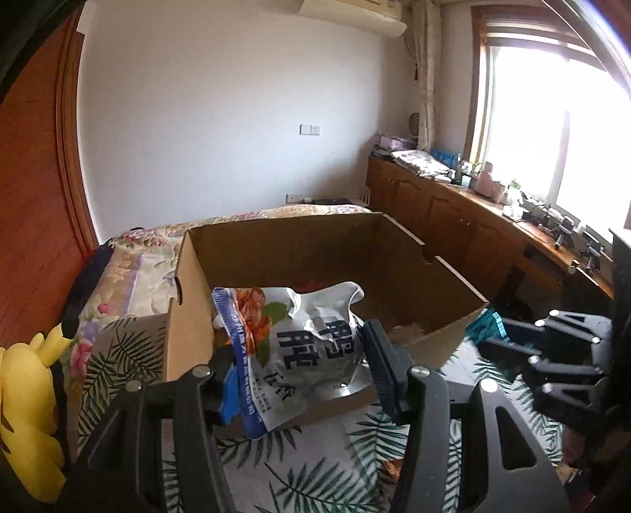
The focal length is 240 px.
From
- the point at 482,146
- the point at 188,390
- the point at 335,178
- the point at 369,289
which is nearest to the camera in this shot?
the point at 188,390

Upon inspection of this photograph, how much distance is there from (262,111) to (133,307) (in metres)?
1.63

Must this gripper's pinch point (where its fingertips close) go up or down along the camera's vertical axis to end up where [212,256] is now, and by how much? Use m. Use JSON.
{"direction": "up", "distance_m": 0.042}

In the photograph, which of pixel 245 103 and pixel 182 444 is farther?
pixel 245 103

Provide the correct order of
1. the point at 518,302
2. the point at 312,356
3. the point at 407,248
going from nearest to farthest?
the point at 312,356 < the point at 407,248 < the point at 518,302

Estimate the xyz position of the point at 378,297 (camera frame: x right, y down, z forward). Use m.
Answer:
(0.110, 0.060, 0.398)

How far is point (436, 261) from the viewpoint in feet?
0.94

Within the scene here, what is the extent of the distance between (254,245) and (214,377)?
0.916ft

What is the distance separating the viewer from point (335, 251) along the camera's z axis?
0.40 m

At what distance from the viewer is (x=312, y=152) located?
1.91 meters

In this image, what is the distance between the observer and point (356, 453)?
19.1 cm

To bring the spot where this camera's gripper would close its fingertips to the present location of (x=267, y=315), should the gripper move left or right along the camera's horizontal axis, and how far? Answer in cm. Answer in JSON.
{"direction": "left", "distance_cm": 2.1}

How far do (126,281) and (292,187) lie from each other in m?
1.61

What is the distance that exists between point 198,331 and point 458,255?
1.53 metres

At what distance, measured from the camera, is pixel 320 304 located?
0.411 feet

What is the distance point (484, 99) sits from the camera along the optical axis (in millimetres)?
1195

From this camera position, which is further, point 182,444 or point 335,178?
point 335,178

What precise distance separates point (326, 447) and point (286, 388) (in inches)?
6.63

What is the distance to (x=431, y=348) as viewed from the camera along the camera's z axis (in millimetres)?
200

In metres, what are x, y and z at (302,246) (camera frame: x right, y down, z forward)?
(-0.016, -0.024, 0.369)

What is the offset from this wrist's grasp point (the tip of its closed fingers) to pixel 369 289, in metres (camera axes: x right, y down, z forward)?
(0.098, 0.013, 0.283)

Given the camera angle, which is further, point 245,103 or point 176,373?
point 245,103

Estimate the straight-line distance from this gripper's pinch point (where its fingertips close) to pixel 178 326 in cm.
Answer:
12.9

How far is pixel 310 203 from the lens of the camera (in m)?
2.11

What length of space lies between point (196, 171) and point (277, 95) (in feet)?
2.85

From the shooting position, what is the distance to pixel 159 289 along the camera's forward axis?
711mm

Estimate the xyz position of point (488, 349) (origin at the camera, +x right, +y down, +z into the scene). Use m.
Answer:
(0.128, 0.064, 0.135)
